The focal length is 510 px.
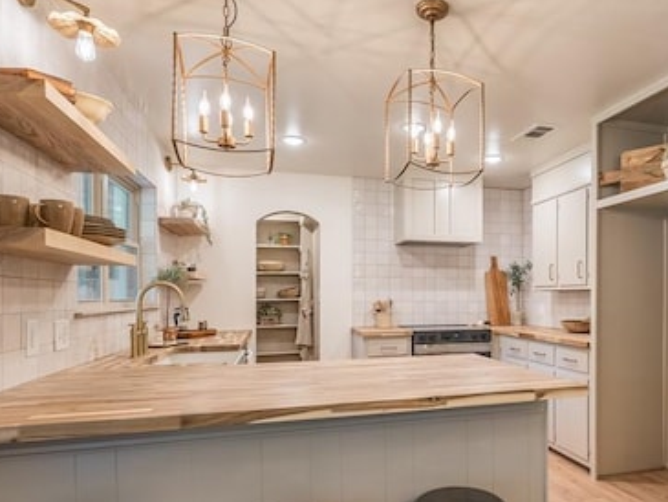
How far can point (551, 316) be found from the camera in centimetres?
465

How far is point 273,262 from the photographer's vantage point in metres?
6.71

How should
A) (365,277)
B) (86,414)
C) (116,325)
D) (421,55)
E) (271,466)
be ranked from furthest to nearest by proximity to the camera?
(365,277) > (116,325) > (421,55) > (271,466) > (86,414)

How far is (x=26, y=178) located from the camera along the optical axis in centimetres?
211

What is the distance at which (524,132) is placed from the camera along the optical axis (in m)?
3.61

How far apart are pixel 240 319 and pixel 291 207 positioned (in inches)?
47.6

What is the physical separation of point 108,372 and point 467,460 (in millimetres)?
1489

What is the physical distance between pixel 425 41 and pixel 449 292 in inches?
130

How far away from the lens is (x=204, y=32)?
8.39 ft

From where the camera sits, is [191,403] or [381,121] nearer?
[191,403]

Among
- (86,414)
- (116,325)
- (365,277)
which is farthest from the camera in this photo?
(365,277)

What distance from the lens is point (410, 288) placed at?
5.27 m

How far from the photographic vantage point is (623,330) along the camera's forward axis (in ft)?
10.4

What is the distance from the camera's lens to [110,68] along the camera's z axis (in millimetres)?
3027

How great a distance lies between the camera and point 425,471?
5.89 ft

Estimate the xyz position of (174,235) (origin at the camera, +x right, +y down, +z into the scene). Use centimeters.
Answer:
(-136, -12, 490)

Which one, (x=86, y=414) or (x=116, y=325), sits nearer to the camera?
(x=86, y=414)

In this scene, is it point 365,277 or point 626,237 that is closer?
point 626,237

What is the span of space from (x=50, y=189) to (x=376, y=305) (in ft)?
11.0

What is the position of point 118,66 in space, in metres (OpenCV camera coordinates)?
(-1.08, -0.94, 3.00)

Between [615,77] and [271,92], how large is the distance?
2.00 metres

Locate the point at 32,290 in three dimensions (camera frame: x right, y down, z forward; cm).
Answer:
(-107, 16, 209)

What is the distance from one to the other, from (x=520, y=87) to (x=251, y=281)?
10.7 ft
